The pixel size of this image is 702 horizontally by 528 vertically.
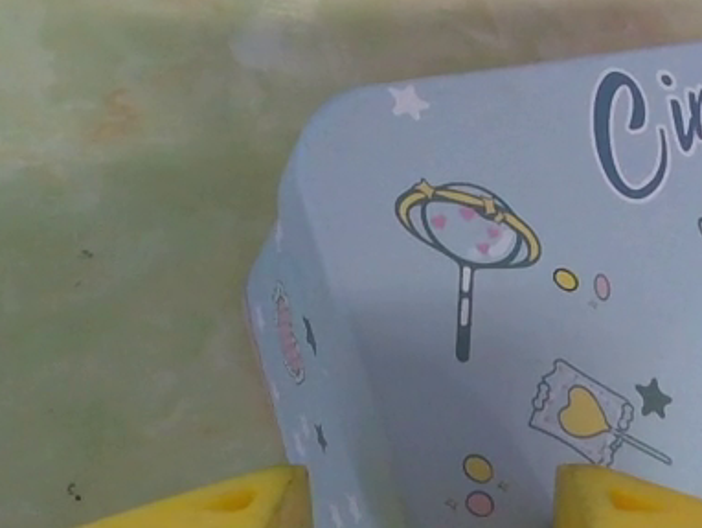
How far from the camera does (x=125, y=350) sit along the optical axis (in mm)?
157

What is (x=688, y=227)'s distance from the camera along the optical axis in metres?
0.112

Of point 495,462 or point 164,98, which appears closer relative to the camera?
point 495,462

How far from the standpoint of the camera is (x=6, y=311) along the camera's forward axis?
0.153m

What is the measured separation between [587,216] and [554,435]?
1.34 inches

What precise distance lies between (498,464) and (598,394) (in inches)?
0.72

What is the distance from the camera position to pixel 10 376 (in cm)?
15.0

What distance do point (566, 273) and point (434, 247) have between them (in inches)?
0.81

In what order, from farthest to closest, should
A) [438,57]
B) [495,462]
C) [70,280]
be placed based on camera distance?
[438,57], [70,280], [495,462]

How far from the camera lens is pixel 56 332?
0.507ft

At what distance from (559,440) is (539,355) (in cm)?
1.1

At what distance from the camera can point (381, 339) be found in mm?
94

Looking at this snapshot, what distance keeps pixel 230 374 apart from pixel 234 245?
30mm

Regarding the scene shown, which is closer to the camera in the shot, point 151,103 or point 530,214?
point 530,214

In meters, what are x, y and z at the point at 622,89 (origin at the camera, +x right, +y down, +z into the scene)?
(0.046, -0.030, 0.119)

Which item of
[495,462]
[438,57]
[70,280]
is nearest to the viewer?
[495,462]

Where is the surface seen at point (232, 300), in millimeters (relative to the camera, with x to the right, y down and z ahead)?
(-26, 8, 166)

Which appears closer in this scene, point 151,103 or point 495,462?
point 495,462

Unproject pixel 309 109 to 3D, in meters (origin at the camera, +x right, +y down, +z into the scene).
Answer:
(-0.010, -0.040, 0.186)

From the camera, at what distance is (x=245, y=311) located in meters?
0.166

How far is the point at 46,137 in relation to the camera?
0.165 m

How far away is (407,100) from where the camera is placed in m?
0.108

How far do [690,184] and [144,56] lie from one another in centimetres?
12.9
